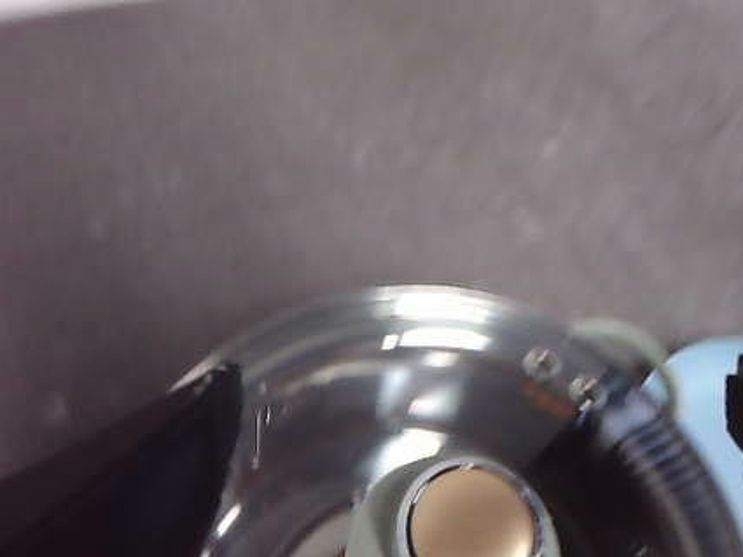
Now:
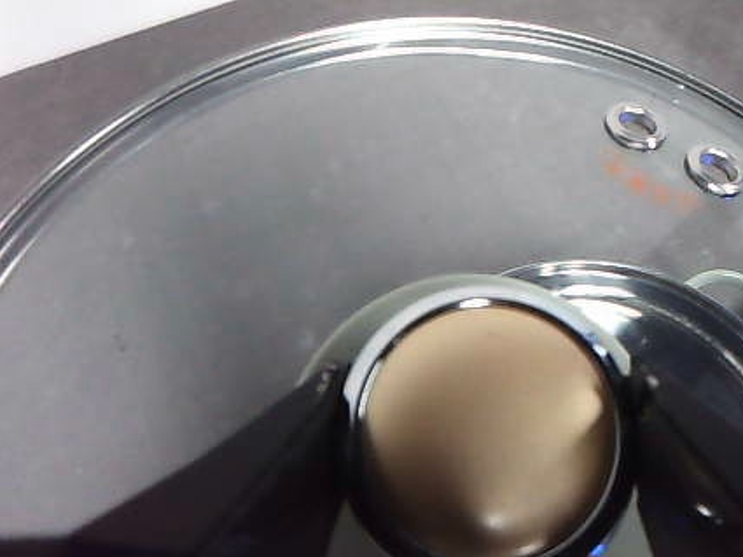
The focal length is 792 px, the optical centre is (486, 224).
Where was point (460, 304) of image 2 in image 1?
moved
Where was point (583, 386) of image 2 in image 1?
moved
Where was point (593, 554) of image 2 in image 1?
moved
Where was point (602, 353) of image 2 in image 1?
moved
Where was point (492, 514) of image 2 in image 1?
moved
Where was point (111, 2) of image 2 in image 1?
out of view
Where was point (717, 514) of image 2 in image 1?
on the gripper
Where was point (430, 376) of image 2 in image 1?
moved
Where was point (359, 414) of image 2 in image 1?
moved
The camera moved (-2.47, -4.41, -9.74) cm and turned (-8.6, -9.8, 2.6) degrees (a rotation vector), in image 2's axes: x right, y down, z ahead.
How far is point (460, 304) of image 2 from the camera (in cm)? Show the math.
Same point in image 1: it moved, so can't triangulate
Depth ≈ 11.7 cm
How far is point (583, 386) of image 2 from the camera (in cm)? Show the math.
Same point in image 1: it moved, so can't triangulate
Depth ≈ 11.1 cm
